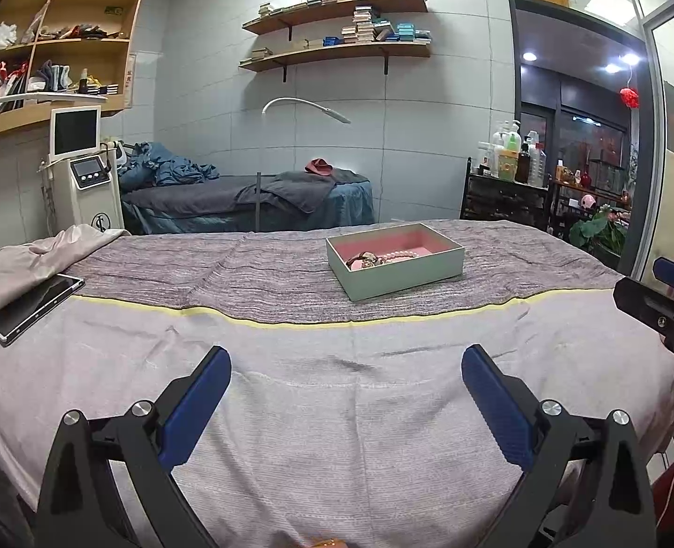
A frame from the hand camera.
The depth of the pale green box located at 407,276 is 0.42 m.
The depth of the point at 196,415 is 0.08 m.
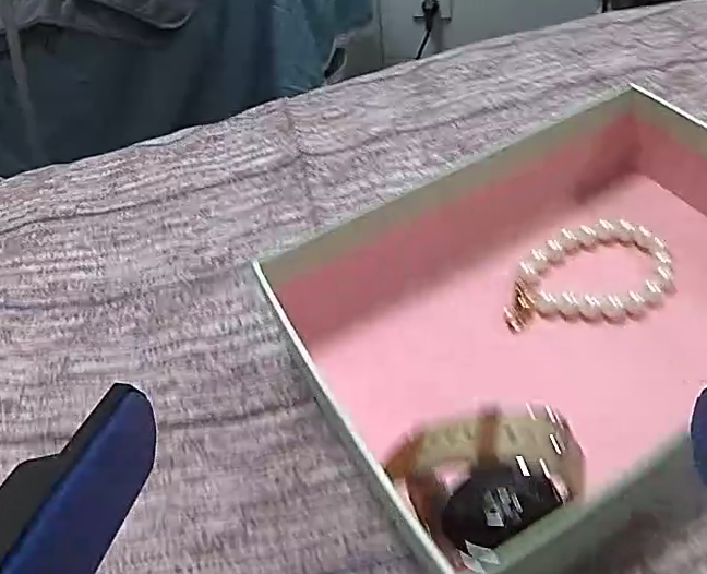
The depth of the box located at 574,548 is 0.18 m.
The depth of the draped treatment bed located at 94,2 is 0.71 m.
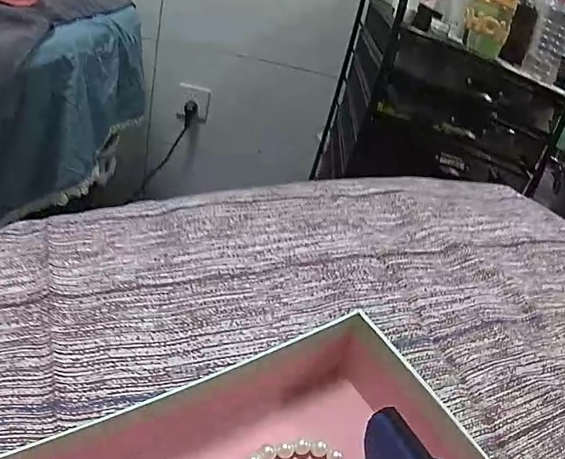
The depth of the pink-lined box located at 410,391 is 0.23 m.
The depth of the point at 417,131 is 0.79 m.
